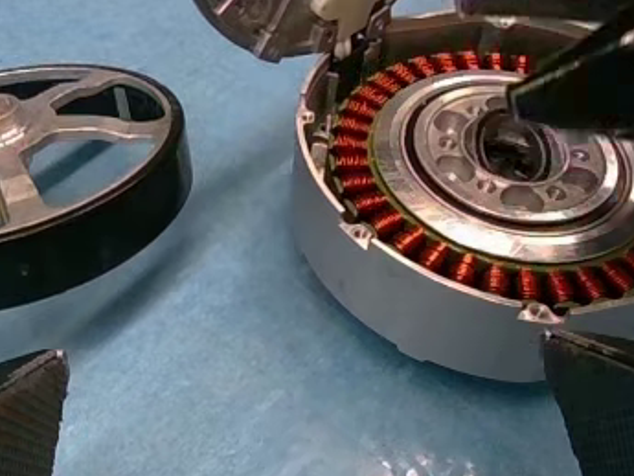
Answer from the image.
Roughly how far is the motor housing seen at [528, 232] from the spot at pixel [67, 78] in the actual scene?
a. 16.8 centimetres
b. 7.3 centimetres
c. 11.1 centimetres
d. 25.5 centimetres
c. 11.1 centimetres
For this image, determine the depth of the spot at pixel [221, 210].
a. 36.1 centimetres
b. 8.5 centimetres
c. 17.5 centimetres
c. 17.5 centimetres
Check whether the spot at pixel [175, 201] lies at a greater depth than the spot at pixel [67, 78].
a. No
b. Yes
a. No
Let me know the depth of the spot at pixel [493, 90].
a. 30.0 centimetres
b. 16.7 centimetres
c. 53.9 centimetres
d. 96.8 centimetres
b. 16.7 centimetres
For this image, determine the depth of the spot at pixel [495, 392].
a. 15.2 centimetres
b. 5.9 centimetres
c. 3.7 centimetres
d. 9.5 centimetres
a. 15.2 centimetres
